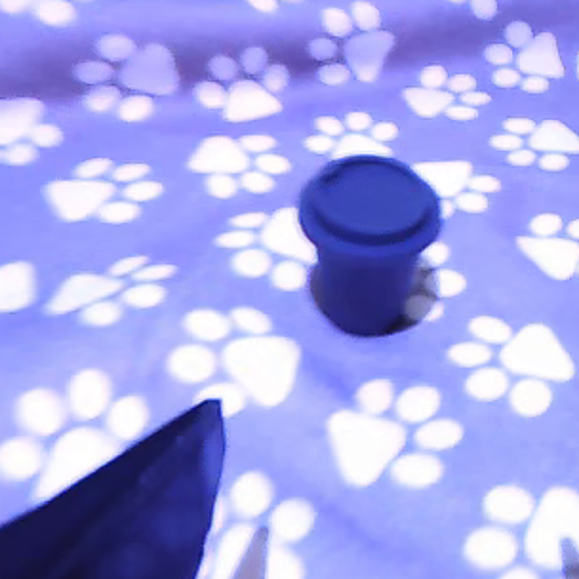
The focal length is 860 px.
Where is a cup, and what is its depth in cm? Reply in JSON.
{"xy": [368, 212], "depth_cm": 20.8}
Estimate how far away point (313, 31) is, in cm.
30.5
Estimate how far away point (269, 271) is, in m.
0.242
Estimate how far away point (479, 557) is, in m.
0.184
